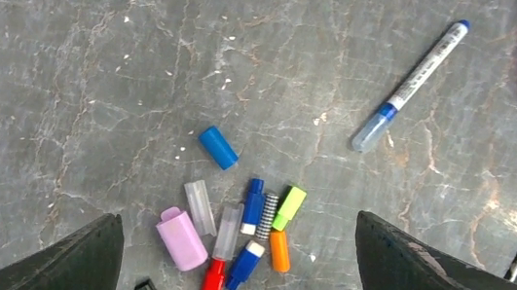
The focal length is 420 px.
How far laterally do the gripper fingers have to travel to be aligned with the lilac cap near (x=177, y=233)? Give it in centimeters. Tell me briefly. It's 4 cm left.
Quick one: lateral offset from the jaws to the green cap near (x=295, y=197)? Give it in centimeters. Tell me briefly. For the green cap near (x=295, y=197): 4 cm right.
If you want to line up with the dark blue pen cap near (x=211, y=138), is it a left or a right move? Tell me briefly. Left!
What forward advance puts the fingertips level with the dark blue pen cap near (x=211, y=138)? Give it in centimeters. Tell me briefly. Roughly 13 cm.
How far must the jaws travel forward to reach the level of the green cap near (x=295, y=197)? Give it in centimeters. Tell me briefly. Roughly 10 cm ahead of the tips.
